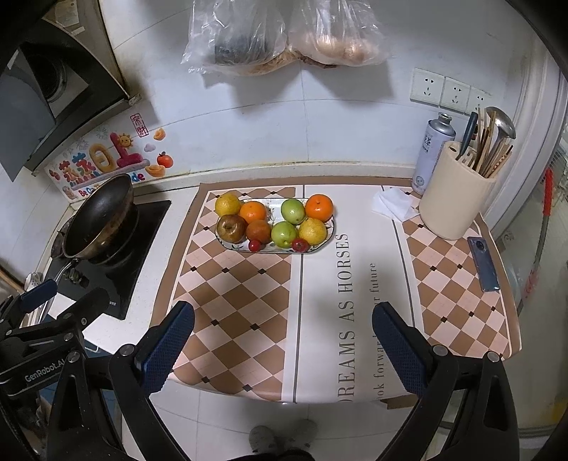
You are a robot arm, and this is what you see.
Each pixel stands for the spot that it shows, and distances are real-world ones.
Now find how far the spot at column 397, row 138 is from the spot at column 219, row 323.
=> ~24.4 inches
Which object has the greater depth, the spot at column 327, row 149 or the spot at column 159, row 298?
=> the spot at column 327, row 149
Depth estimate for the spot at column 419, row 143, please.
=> ~18.9 inches
